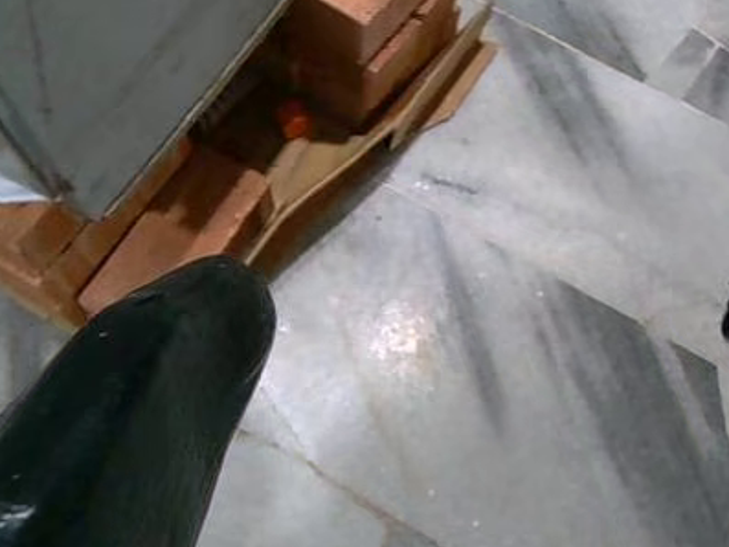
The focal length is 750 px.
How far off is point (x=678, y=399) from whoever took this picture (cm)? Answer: That's 77.1 cm.
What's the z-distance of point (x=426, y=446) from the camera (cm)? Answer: 74.6 cm or so.
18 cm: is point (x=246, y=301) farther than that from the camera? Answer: nope
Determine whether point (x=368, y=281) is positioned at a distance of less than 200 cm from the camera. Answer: yep
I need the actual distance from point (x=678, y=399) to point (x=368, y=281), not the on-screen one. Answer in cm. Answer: Just about 35.6 cm.
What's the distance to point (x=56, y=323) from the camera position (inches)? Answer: It's roughly 30.7 in from the lens.
